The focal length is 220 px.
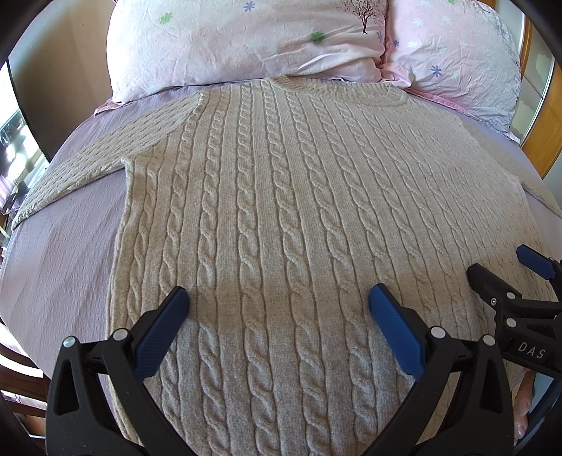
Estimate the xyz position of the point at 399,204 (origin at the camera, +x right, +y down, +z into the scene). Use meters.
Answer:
(0.086, -0.018, 0.138)

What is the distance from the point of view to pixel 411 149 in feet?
0.583

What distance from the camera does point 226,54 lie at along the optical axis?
9.36 inches

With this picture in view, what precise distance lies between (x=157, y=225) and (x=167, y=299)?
59 millimetres

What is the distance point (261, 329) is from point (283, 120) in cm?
18.5

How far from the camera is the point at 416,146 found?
18.2 centimetres

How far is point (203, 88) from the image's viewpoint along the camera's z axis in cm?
28.0

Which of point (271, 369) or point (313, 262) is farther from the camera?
point (313, 262)

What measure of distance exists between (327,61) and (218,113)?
0.199 meters

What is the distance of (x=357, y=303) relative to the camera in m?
0.103

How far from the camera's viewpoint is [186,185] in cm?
14.6

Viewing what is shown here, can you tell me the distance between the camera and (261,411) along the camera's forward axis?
0.074 meters

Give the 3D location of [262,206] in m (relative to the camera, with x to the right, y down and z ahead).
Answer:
(-0.011, -0.015, 0.136)

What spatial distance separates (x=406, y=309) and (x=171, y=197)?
157 millimetres

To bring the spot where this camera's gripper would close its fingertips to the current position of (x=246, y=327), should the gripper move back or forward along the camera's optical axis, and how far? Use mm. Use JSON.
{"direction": "back", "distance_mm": 33}

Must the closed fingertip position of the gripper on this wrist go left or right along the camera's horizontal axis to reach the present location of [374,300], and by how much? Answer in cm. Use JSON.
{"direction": "right", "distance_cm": 4.8}

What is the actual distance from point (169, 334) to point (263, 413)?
0.058 m

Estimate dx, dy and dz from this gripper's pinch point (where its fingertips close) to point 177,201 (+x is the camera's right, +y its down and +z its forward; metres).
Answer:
(-0.071, -0.054, 0.007)

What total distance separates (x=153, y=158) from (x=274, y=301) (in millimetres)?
158

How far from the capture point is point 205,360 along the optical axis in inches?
3.41

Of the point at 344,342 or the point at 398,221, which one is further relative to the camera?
the point at 398,221

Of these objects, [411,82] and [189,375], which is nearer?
[189,375]

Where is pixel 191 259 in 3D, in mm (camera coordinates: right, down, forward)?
(-50, 17, 115)

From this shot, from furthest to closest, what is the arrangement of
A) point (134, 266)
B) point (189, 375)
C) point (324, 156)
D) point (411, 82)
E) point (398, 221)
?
1. point (411, 82)
2. point (324, 156)
3. point (398, 221)
4. point (134, 266)
5. point (189, 375)

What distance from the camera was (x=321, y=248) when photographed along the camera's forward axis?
0.393ft

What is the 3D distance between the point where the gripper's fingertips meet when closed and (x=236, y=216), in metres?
0.050

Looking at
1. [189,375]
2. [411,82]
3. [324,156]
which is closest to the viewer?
[189,375]
